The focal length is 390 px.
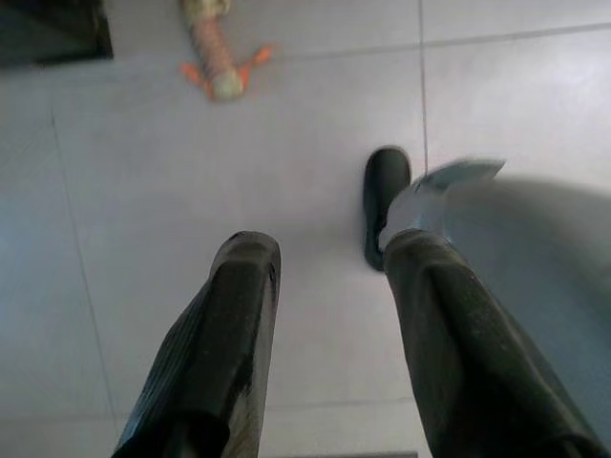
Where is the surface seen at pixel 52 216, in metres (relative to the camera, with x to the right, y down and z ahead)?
(-0.412, -0.019, 0.623)

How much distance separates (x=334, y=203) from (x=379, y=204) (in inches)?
2.67

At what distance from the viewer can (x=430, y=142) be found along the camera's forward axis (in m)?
0.567

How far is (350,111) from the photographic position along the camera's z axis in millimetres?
563

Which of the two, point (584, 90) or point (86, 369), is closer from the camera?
point (584, 90)

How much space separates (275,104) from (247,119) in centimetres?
4.6

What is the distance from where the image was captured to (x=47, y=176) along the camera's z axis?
0.608 meters

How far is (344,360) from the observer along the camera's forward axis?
2.063 feet

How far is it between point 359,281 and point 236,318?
55.7 cm

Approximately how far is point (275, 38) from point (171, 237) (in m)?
0.337

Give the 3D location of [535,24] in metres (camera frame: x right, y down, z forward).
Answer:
(0.312, -0.281, 0.533)

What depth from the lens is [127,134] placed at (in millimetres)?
587

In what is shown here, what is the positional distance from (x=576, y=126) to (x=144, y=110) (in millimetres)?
630

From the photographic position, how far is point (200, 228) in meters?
0.609

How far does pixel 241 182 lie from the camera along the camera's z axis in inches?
23.22

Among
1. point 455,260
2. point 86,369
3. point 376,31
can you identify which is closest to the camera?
point 455,260

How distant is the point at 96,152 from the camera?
1.957 ft

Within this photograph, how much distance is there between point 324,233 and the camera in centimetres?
59.8

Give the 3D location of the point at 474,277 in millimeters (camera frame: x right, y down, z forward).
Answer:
(30, 9, 71)

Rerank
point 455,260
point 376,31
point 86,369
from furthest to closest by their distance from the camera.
point 86,369 > point 376,31 > point 455,260

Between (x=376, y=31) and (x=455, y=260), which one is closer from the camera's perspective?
(x=455, y=260)

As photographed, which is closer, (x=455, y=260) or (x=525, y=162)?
(x=455, y=260)

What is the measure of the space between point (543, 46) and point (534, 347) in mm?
621
